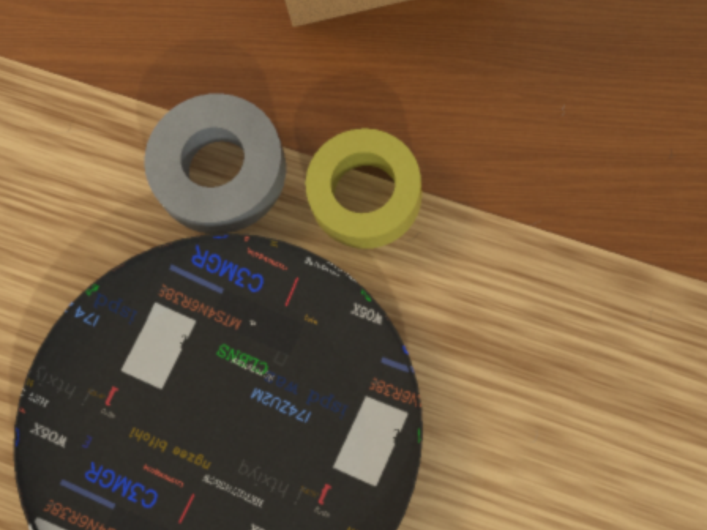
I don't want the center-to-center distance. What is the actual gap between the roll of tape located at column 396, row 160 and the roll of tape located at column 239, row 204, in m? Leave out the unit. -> 0.014
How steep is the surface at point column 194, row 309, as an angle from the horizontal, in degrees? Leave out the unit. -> 0
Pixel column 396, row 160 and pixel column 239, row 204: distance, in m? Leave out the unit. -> 0.080
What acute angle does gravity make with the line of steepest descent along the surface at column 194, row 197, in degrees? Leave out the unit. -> 90
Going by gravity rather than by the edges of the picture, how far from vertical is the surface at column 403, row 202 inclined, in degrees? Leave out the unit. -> 89
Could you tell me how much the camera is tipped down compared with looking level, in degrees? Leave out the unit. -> 73
